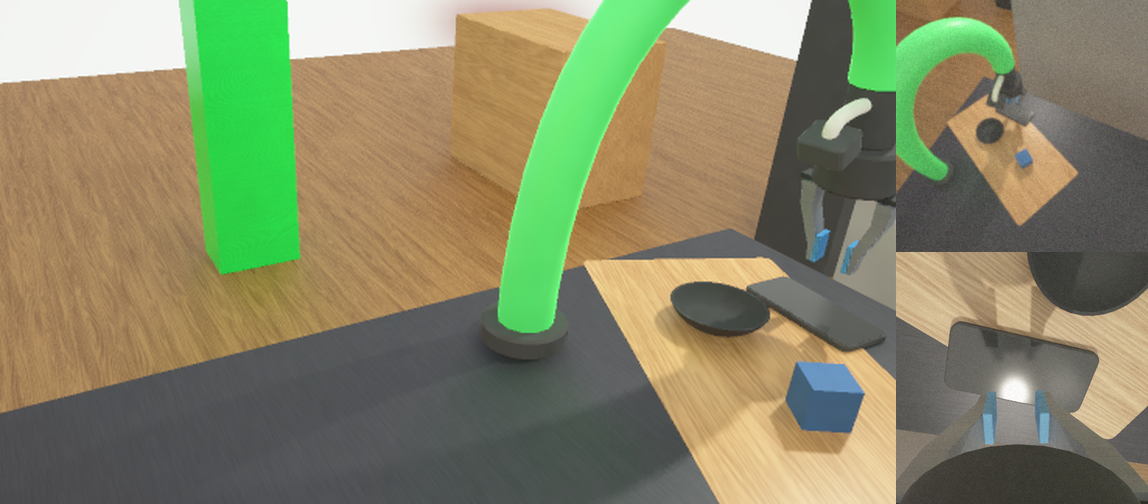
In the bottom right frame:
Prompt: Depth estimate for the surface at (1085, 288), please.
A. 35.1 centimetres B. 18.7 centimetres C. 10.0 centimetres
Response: B

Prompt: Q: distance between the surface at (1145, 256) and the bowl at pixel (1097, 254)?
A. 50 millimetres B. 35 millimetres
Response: B

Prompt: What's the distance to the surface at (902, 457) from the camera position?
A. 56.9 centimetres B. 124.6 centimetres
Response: A

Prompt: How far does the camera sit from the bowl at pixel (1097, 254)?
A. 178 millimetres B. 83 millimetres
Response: A

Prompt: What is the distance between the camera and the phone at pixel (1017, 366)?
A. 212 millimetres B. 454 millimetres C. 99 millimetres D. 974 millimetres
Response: A

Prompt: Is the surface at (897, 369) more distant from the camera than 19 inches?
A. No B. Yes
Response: A

